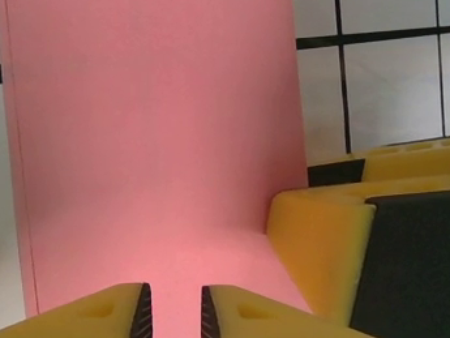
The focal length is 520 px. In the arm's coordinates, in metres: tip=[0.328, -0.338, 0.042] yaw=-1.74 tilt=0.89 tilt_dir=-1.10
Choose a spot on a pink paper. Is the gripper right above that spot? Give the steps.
Pink paper: at (150, 60)
Where the gripper would land: (76, 272)
Error right in the image ≈ 0.022 m
Error up in the image ≈ 0.049 m
Image right, in the arm's axes = (cos(yaw), sin(yaw)) = (cos(-1.74), sin(-1.74)) = (-0.168, -0.986)
Image up, in the arm's axes = (-sin(yaw), cos(yaw)) = (0.986, -0.168)
Move = error right · image right + error up · image up = 0.022 · (-0.168, -0.986) + 0.049 · (0.986, -0.168) = (0.045, -0.030) m
Target = tip + move = (0.328, -0.338) + (0.045, -0.030) = (0.373, -0.368) m
Length of the move = √(0.045² + (-0.030)²) = 0.054 m
Lined up (within 0.02 m)? 0.054 ≥ 0.02, so no
